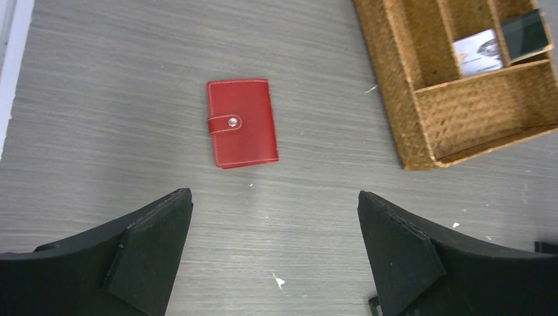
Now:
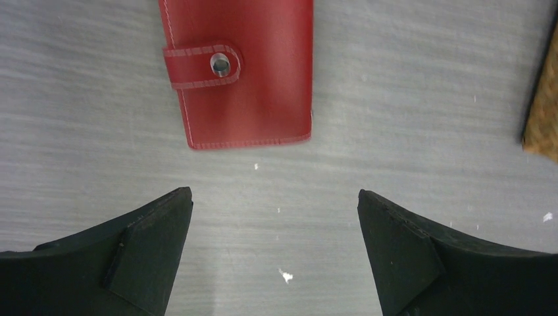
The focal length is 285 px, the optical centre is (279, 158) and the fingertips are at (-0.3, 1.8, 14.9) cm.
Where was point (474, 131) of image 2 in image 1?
[372, 161]
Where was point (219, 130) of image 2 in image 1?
[232, 155]
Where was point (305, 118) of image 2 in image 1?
[275, 149]
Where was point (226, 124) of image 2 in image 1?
[235, 152]
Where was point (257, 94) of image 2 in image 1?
[250, 136]
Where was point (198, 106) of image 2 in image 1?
[221, 142]
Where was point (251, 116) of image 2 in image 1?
[248, 148]
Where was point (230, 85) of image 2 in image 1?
[237, 132]
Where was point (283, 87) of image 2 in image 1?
[262, 133]
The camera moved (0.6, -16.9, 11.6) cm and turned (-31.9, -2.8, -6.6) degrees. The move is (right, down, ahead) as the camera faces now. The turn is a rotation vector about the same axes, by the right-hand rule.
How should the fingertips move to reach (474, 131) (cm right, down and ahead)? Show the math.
In image 1: (372, 161)
Lens distortion: small
Without the rotation = (372, 161) rotated by (31.9, 2.8, 6.6) degrees = (413, -2)
Parallax in y = -2 − 131 = -133 px
Pixels from centre = -2 − 158 = -160 px
Depth = (focal length × move down − pixels from centre × move ahead) ÷ parallax = (285 × (-16.9) − (-160) × 11.6) ÷ (-133) = (-4816.5 − (-1856)) ÷ (-133) = -2960.5 ÷ (-133) = 22.3 cm
Right of the camera = (x − centre x) × depth ÷ focal length = (474 − 279) × 22.3 ÷ 285 = 15.3 cm
Down from the camera = (y − centre y) × depth ÷ focal length = (131 − 158) × 22.3 ÷ 285 = -2.1 cm
Offset = (right, down, depth) − fingertips = (15.3, -2.1, 22.3) − (-0.3, 1.8, 14.9) = (15.6, -3.9, 7.4) cm
Between the fingers? no
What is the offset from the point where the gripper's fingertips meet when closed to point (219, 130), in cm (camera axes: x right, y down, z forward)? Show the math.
In image 1: (232, 155)
Lens distortion: small
Without the rotation = (232, 155) rotated by (31.9, 2.8, 6.6) degrees = (250, -29)
Parallax in y = -29 − 130 = -159 px
Pixels from centre = -29 − 158 = -187 px
Depth = (focal length × move down − pixels from centre × move ahead) ÷ parallax = (285 × (-16.9) − (-187) × 11.6) ÷ (-159) = (-4816.5 − (-2169.2)) ÷ (-159) = -2647.3 ÷ (-159) = 16.6 cm
Right of the camera = (x − centre x) × depth ÷ focal length = (219 − 279) × 16.6 ÷ 285 = -3.5 cm
Down from the camera = (y − centre y) × depth ÷ focal length = (130 − 158) × 16.6 ÷ 285 = -1.6 cm
Offset = (right, down, depth) − fingertips = (-3.5, -1.6, 16.6) − (-0.3, 1.8, 14.9) = (-3.2, -3.4, 1.7) cm
Between the fingers? no
